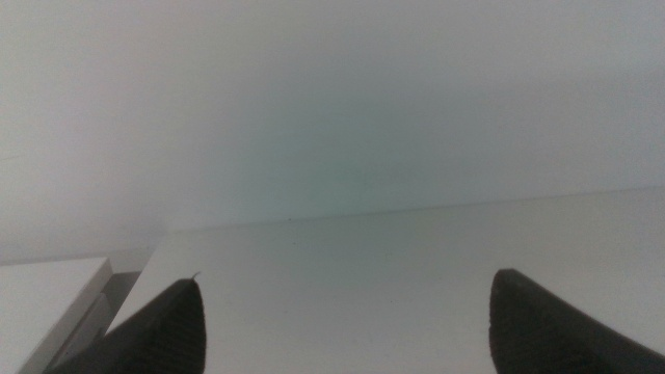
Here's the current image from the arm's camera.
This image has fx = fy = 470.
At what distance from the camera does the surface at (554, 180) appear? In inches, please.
About 26 inches.
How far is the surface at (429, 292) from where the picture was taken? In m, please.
About 0.48 metres.
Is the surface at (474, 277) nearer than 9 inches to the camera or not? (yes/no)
No.
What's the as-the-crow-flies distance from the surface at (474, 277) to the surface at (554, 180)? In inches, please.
About 10 inches.
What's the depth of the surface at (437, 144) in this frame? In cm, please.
About 64 centimetres.
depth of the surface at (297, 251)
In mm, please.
About 586 millimetres.
